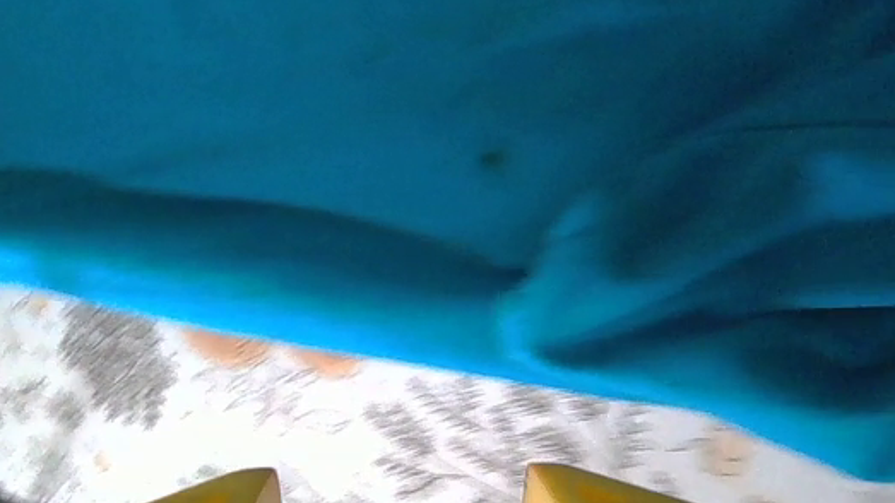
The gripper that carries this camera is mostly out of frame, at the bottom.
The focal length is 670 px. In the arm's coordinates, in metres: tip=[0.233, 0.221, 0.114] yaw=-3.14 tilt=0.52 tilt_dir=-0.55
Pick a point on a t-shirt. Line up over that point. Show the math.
T-shirt: pixel (408, 41)
Spot straight below the gripper: (542, 335)
Error right in the picture ≈ -0.043 m
Error up in the picture ≈ 0.075 m
Picture right, in the arm's axes = (cos(yaw), sin(yaw)) = (cos(-3.14), sin(-3.14)) = (-1.000, -0.002)
Picture up, in the arm's axes = (-sin(yaw), cos(yaw)) = (0.002, -1.000)
Move = error right × picture right + error up × picture up = -0.043 × (-1.000, -0.002) + 0.075 × (0.002, -1.000) = (0.043, -0.075) m
Goal = tip + move = (0.233, 0.221) + (0.043, -0.075) = (0.276, 0.146) m
Length of the move = √(0.043² + (-0.075)²) = 0.086 m
Already lined up (within 0.02 m)? 0.086 ≥ 0.02, so no
